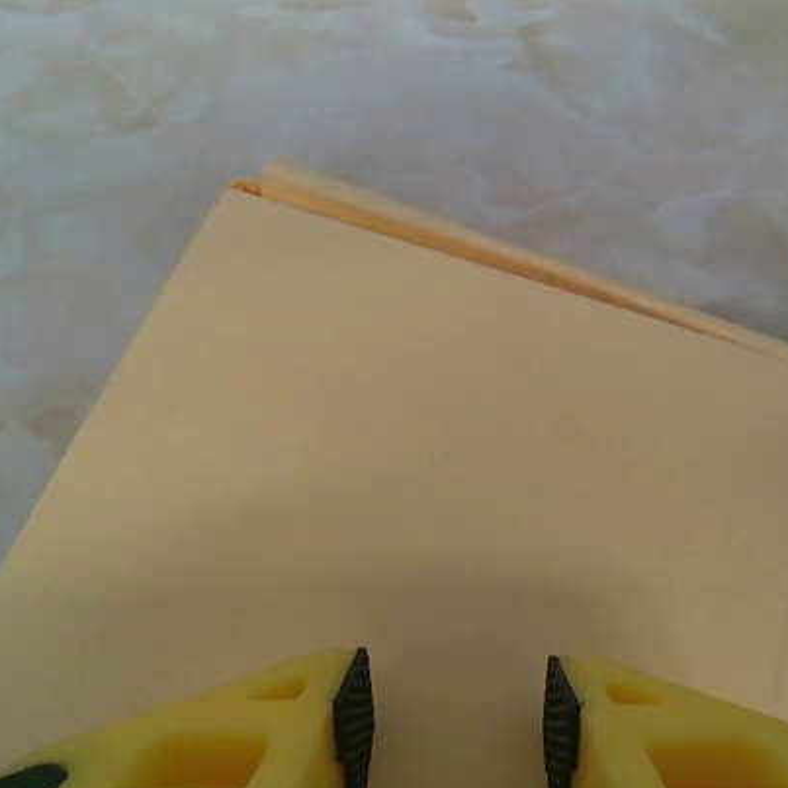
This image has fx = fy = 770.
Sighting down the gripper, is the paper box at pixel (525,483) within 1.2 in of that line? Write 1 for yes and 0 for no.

1

